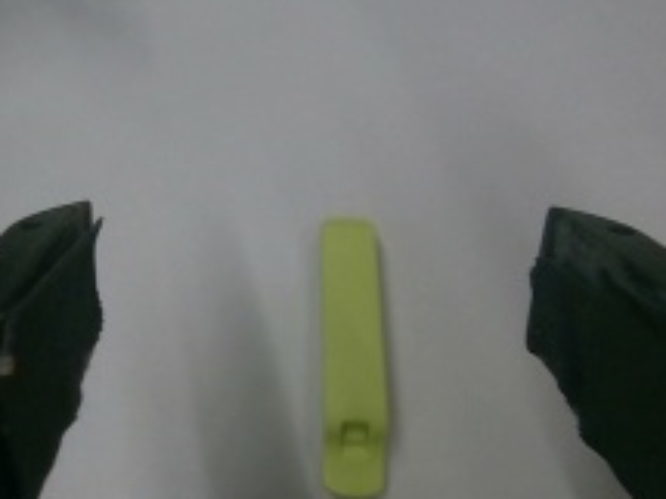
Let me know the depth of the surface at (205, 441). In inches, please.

5.9 in

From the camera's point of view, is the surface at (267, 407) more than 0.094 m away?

yes

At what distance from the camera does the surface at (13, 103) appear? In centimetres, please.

19.6 cm

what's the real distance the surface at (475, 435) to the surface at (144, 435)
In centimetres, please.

7.3 cm

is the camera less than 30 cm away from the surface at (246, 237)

yes

